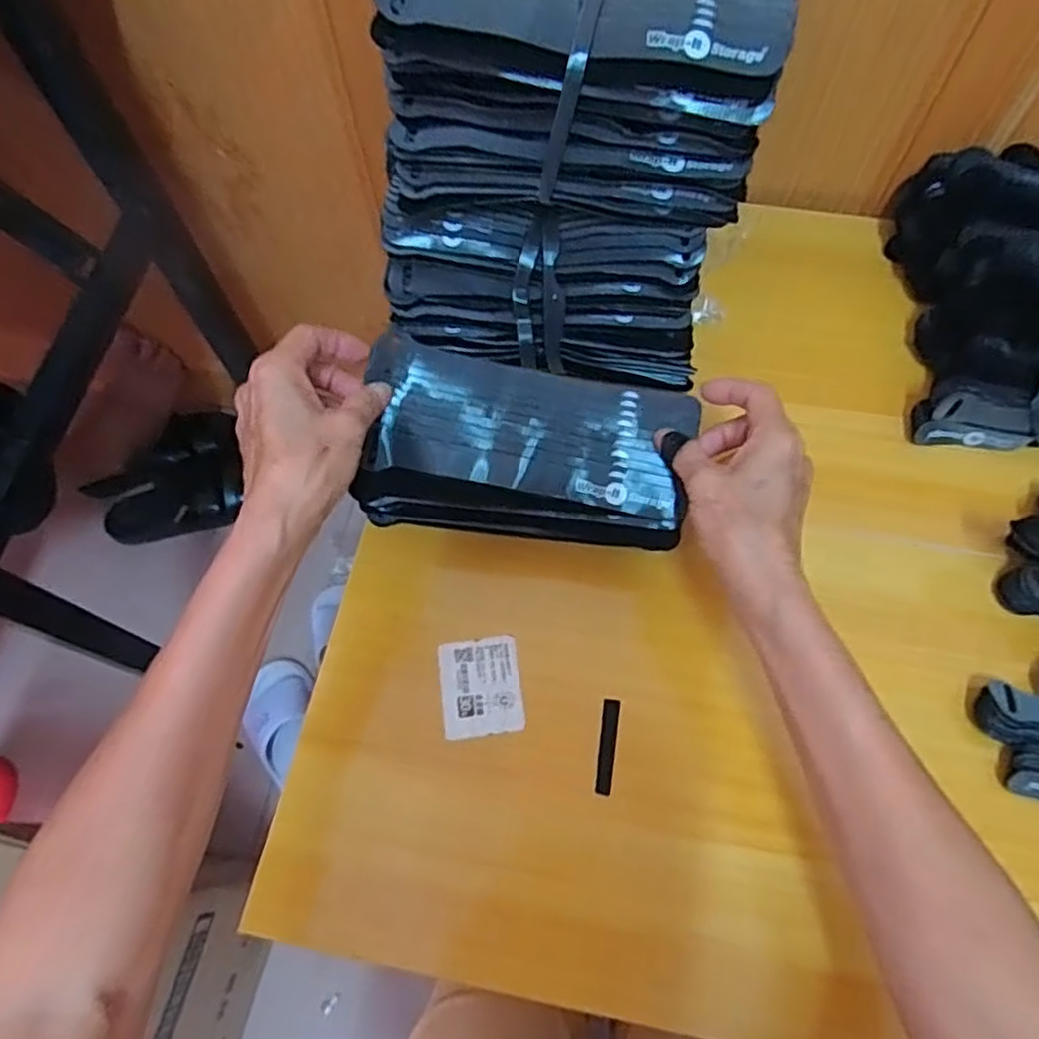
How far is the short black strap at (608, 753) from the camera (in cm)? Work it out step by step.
Opposite edges: (613, 699), (602, 796)
Actual size ≈ 5.8 cm
Size in the image = √((613 - 602)² + (796 - 699)²) = 98 px
Focal length ≈ 690 px
Distance from the camera = focal length · actual size / size in the image = 690 · 5.8 / 98 = 40.8 cm
